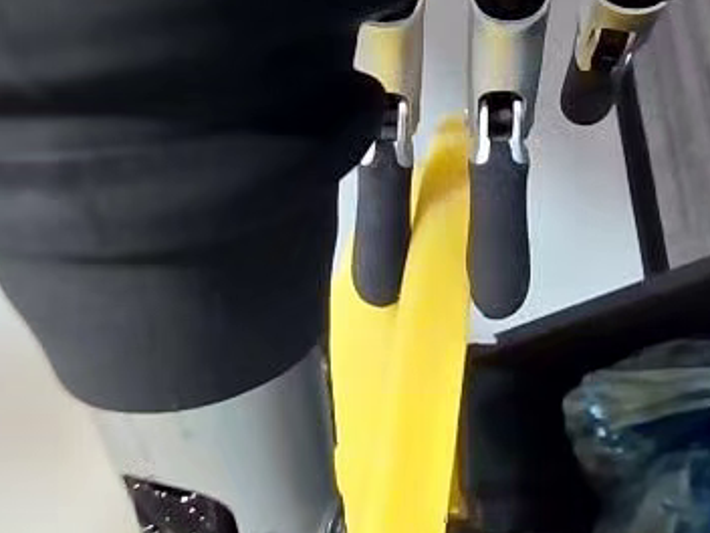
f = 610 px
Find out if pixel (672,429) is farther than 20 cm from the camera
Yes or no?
Yes
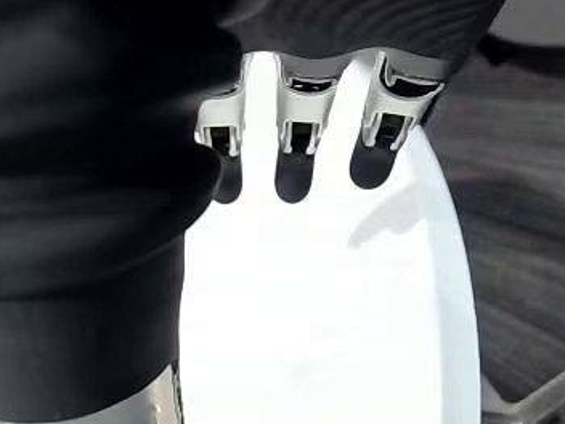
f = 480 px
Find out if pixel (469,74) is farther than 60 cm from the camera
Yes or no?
Yes
